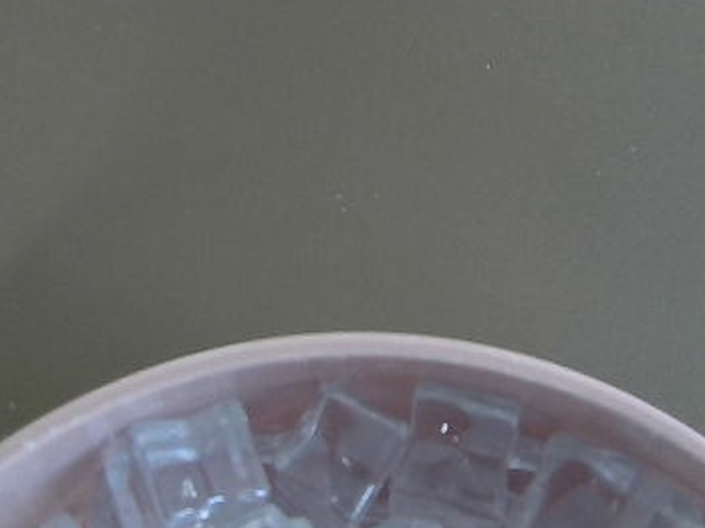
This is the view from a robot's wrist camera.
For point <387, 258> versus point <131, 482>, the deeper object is point <387, 258>.
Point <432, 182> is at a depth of 248 mm.
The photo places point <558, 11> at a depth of 248 mm.
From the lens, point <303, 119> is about 249 mm away.
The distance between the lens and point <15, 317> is 249 mm.
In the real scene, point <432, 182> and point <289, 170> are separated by 38 mm, point to point.
